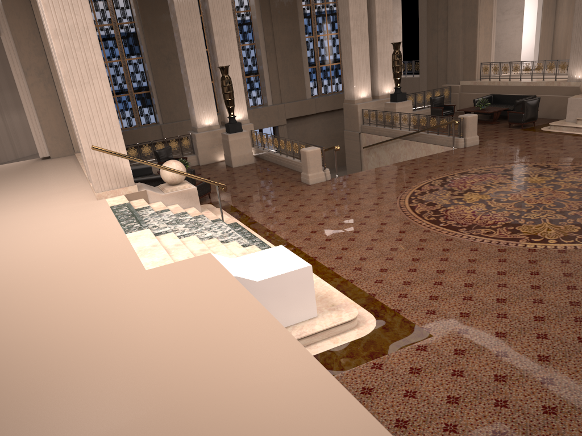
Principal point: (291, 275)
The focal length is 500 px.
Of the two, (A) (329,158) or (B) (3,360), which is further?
(A) (329,158)

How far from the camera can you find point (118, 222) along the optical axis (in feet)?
24.8

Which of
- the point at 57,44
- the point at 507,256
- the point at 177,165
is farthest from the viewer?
the point at 177,165

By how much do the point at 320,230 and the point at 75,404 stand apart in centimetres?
612

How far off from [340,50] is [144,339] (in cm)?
2372

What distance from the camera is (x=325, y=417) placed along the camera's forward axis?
10.1 ft

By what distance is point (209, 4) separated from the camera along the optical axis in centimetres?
1467

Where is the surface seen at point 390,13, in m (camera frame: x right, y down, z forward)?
(3.43, -9.01, 17.20)

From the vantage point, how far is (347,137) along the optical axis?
732 inches

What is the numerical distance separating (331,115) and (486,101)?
10042mm

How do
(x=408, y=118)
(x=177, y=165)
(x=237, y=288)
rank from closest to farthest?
(x=237, y=288)
(x=177, y=165)
(x=408, y=118)

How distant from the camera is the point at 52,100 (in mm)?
13768

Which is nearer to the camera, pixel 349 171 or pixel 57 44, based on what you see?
pixel 57 44

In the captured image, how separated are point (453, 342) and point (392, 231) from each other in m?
3.54

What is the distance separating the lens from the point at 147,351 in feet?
13.3

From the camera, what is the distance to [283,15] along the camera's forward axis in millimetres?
22243

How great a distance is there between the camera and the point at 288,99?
77.5ft

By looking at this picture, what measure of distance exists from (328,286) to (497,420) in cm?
315

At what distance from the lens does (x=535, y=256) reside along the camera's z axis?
7.01 m

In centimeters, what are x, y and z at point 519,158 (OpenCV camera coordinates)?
(546, -279, 1197)

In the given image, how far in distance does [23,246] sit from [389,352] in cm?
525

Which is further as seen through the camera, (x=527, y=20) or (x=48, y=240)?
(x=527, y=20)

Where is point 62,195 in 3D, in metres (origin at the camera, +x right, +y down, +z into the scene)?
(-4.45, -1.57, 9.77)
